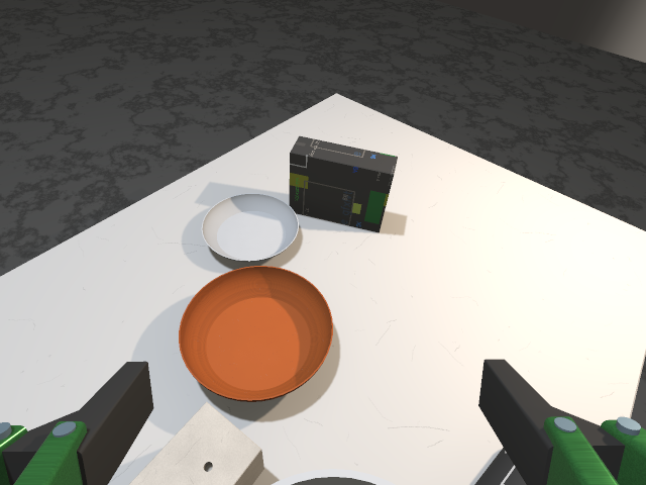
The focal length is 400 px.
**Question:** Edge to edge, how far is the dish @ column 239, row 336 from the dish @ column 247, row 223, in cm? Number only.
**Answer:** 2

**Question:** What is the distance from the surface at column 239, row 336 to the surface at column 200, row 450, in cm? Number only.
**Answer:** 12

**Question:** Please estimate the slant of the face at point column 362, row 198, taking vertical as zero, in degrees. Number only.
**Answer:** 0

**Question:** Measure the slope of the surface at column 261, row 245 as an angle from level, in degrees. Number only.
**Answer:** 0

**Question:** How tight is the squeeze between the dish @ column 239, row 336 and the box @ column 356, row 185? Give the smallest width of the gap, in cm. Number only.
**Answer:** 11

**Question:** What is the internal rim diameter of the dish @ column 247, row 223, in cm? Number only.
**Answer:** 11

